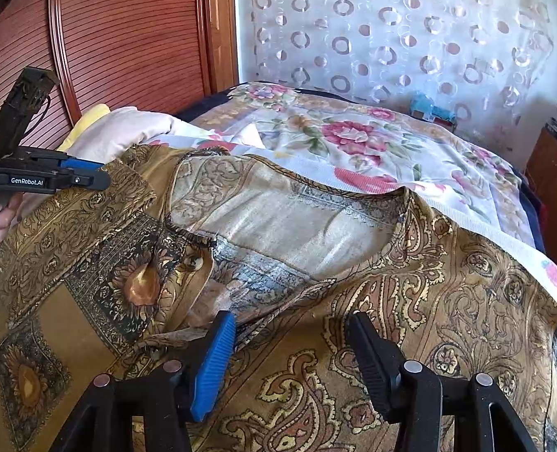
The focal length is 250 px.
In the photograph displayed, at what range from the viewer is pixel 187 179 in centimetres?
21.4

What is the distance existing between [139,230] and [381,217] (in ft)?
0.61

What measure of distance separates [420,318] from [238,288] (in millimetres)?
107

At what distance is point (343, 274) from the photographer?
0.14 metres

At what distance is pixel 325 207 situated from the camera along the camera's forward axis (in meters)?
0.19

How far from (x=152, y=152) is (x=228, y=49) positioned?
204.2 cm

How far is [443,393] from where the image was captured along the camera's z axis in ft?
0.18

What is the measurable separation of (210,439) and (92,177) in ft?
0.77

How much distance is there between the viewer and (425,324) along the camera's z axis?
0.12m

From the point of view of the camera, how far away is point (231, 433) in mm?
86

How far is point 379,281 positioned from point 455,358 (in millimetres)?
68

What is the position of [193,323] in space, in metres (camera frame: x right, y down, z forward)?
(-0.047, 0.052, 0.125)

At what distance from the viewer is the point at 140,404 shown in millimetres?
50

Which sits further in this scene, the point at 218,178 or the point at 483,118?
the point at 483,118

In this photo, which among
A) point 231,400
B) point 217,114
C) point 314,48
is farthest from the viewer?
point 314,48

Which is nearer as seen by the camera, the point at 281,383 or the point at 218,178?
the point at 281,383

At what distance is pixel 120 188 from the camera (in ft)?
0.69

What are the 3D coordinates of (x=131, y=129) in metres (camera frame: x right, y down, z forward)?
(-0.193, -0.131, 0.277)

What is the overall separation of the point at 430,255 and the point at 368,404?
108mm

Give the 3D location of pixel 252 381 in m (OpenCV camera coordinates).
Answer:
(-0.014, 0.074, 0.105)

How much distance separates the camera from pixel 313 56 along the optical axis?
62.28 inches

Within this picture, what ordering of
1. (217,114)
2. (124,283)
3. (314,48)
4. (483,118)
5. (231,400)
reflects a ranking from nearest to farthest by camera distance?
(231,400) → (124,283) → (217,114) → (483,118) → (314,48)

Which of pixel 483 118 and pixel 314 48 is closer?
pixel 483 118
